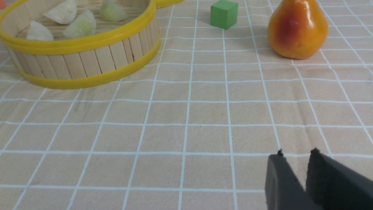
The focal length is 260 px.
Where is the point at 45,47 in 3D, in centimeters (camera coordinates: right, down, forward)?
(-17.6, -7.4, 31.8)

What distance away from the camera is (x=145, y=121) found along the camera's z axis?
1.012 ft

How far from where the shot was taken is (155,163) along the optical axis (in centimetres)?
26.5

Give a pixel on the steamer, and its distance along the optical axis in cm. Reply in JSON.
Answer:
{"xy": [87, 57], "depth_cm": 33.2}

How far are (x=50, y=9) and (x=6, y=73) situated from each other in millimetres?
143

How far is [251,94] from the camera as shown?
13.23 inches

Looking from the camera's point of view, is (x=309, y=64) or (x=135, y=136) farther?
(x=309, y=64)

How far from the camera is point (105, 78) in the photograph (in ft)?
1.183

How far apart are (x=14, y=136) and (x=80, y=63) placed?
112 mm

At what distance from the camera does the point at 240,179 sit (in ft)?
0.812

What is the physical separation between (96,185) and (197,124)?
122 mm

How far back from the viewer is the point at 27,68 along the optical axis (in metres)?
0.354

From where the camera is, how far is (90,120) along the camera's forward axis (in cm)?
31.4

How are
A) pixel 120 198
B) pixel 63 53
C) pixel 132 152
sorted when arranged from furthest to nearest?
1. pixel 63 53
2. pixel 132 152
3. pixel 120 198

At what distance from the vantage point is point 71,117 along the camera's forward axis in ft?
1.047

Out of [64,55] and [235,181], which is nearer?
[235,181]

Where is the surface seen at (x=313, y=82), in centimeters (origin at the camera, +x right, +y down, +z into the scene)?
(15.9, -3.6, 34.8)

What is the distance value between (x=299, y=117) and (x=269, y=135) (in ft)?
0.154
